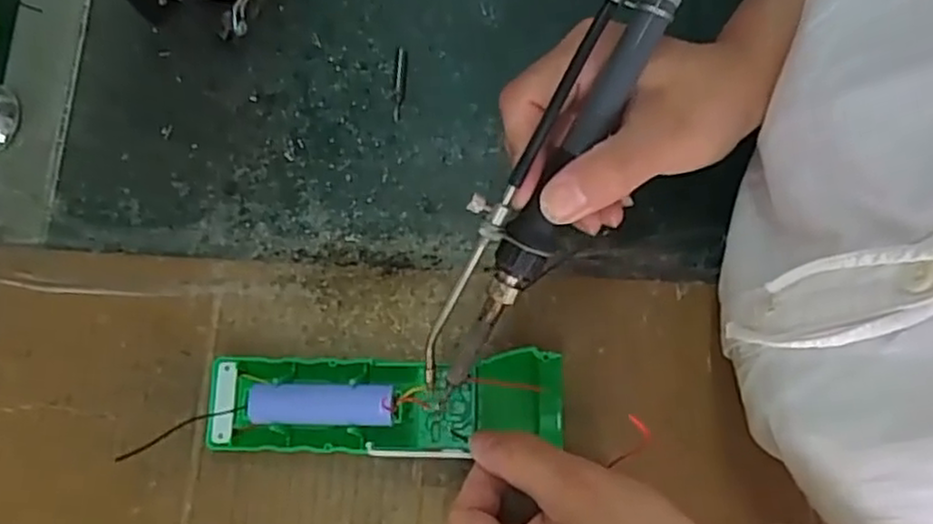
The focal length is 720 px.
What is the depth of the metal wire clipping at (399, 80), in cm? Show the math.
Edge pixels: (402, 46), (397, 121)
Physical size: about 3.9 cm
Size in the image = sqrt((402 - 397)^2 + (121 - 46)^2) = 75 px
Depth = focal length * physical size / size in the image = 720 * 3.9 / 75 = 37.4 cm
